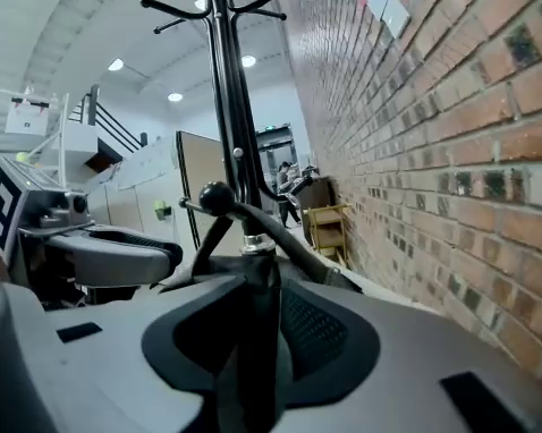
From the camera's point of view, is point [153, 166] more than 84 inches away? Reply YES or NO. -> NO.
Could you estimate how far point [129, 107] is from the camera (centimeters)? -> 312 centimeters.
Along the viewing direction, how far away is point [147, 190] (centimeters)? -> 164 centimeters.
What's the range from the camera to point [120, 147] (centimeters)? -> 269 centimeters.
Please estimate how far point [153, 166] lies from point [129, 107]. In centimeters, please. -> 366 centimeters.
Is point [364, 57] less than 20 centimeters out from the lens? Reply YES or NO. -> NO.
